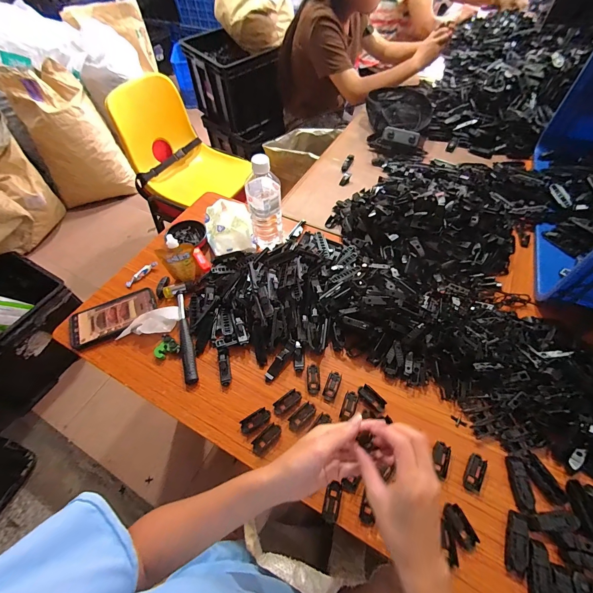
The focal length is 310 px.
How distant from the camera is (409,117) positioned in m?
1.00

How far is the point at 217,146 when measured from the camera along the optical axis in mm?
1860

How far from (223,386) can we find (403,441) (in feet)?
1.07

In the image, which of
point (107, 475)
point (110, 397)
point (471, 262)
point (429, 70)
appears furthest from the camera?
point (429, 70)

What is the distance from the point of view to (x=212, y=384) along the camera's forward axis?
53.5cm

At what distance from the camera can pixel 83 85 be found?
1.61m

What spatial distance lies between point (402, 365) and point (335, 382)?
0.12 m

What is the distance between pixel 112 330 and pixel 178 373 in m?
0.17

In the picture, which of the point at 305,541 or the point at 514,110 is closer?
the point at 305,541

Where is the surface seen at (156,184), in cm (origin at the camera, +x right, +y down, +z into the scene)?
(-56.0, -45.0, 123.1)

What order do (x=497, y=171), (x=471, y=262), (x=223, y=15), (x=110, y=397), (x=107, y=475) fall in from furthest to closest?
(x=223, y=15), (x=110, y=397), (x=107, y=475), (x=497, y=171), (x=471, y=262)

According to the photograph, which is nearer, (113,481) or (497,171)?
(497,171)

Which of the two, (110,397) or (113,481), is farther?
(110,397)

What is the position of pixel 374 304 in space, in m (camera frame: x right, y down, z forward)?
(0.137, 0.014, 0.541)

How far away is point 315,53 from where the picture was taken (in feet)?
3.85

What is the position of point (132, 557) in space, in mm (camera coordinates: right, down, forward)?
(-165, 262, 309)

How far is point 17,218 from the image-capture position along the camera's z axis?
112.6 cm

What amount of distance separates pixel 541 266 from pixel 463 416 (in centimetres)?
39.6

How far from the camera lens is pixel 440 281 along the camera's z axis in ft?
2.06

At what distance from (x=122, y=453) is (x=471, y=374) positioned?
3.681ft

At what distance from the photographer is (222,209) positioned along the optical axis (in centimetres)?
72.5

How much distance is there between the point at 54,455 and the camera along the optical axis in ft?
3.55

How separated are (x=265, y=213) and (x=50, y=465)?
1.18 metres
